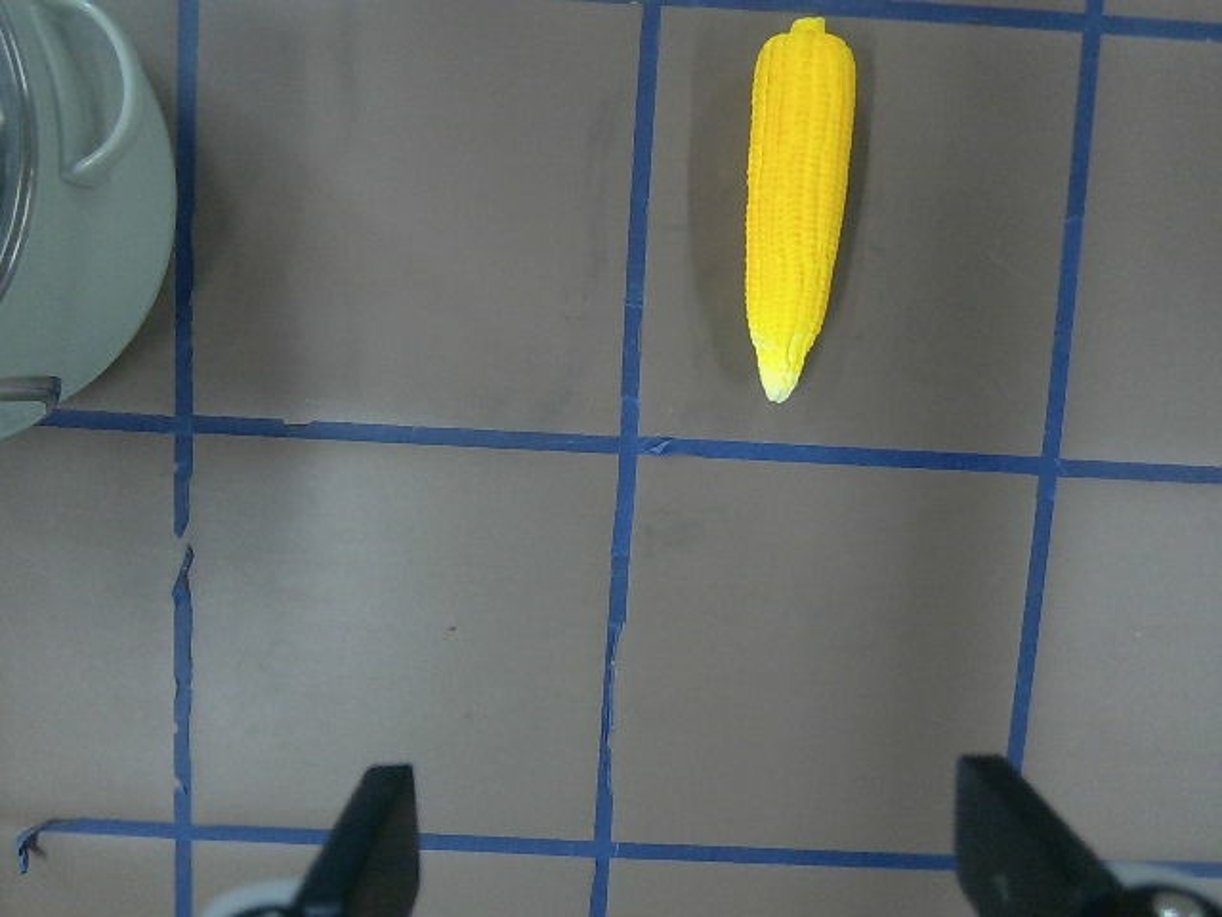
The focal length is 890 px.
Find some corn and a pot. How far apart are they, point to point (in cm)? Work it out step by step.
Corn: at (804, 86), depth ≈ 42.9 cm
Pot: at (86, 163), depth ≈ 34.9 cm
Difference in the image plane ≈ 30.8 cm
Depth difference = 42.9 − 34.9 = 8.0 cm
Straight-line distance = √(difference in the image plane² + depth difference²) = √(30.8² + 8.0²) = 31.8 cm
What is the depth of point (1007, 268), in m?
0.484
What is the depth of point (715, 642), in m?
0.506
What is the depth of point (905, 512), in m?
0.499
